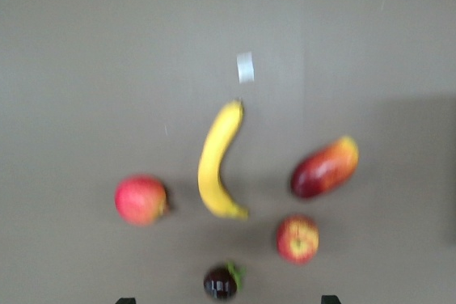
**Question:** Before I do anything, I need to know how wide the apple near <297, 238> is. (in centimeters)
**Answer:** 7

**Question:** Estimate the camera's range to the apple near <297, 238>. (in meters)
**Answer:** 0.50

